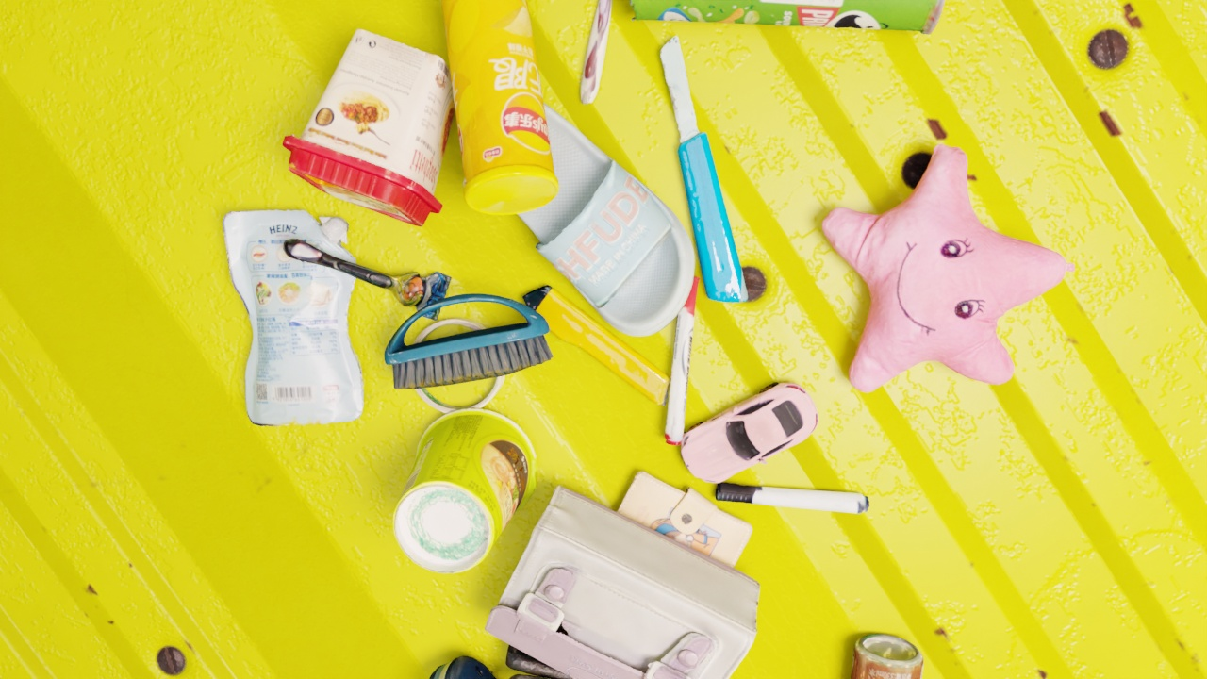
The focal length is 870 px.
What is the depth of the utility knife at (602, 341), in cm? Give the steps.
Opposite edges: (525, 294), (665, 400)
Actual size parallel to the image plane ≈ 15.3 cm
Size in the image = √((665 − 525)² + (400 − 294)²) = 176 px
Depth = focal length × actual size / size in the image = 870 × 15.3 / 176 = 75.6 cm
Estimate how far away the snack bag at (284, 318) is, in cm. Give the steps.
Opposite edges: (285, 210), (303, 424)
Actual size parallel to the image plane ≈ 19.1 cm
Size in the image = √((303 − 285)² + (424 − 210)²) = 215 px
Depth = focal length × actual size / size in the image = 870 × 19.1 / 215 = 77.3 cm
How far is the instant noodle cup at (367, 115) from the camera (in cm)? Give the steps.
Opposite edges: (284, 147), (441, 203)
Actual size parallel to the image plane ≈ 13.6 cm
Size in the image = √((441 − 284)² + (203 − 147)²) = 167 px
Depth = focal length × actual size / size in the image = 870 × 13.6 / 167 = 70.9 cm
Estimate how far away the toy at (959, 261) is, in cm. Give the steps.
Opposite edges: (847, 264), (1073, 265)
Actual size parallel to the image plane ≈ 17.7 cm
Size in the image = √((1073 − 847)² + (265 − 264)²) = 226 px
Depth = focal length × actual size / size in the image = 870 × 17.7 / 226 = 68.1 cm
